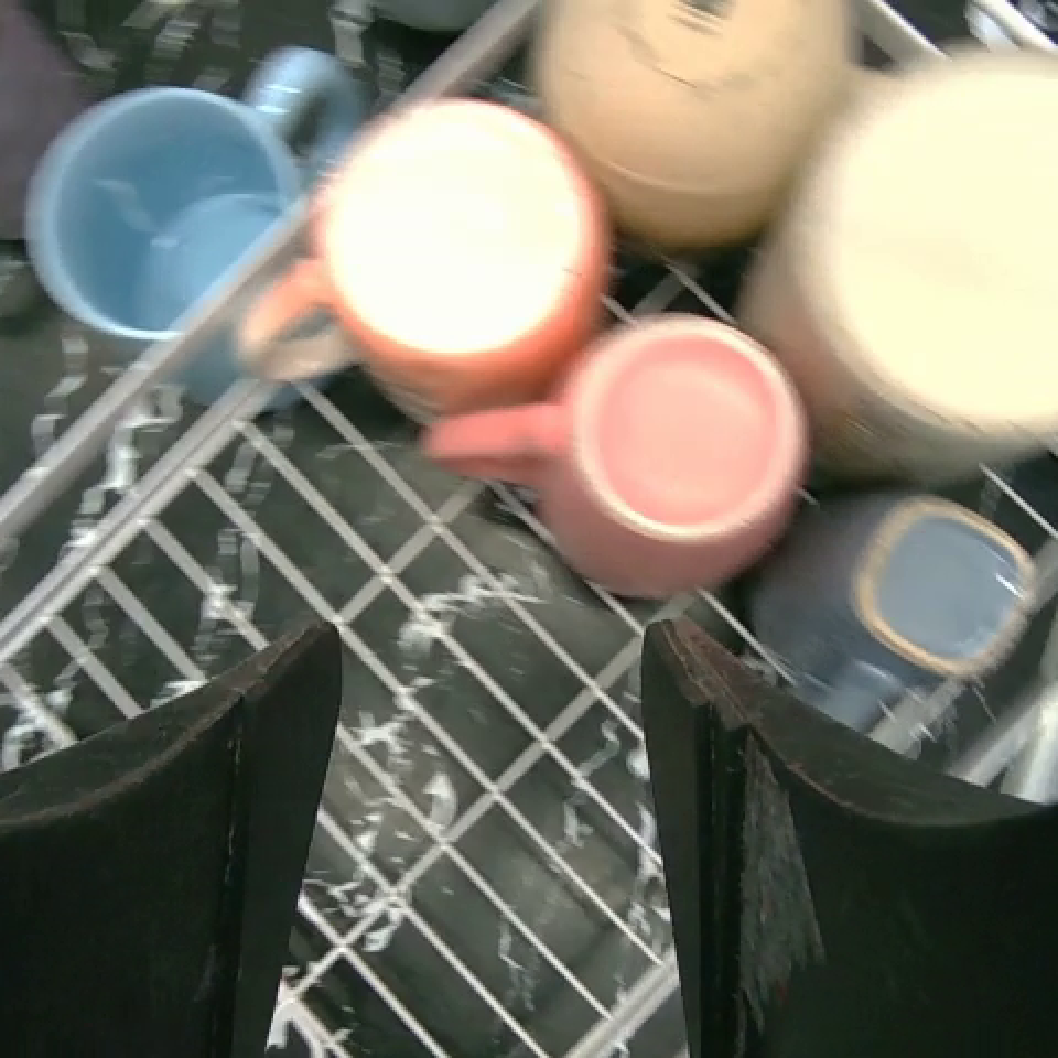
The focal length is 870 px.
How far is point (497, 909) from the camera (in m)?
0.35
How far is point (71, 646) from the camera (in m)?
0.37
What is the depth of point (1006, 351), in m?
0.21
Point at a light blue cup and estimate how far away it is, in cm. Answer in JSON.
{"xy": [157, 188], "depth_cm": 34.2}
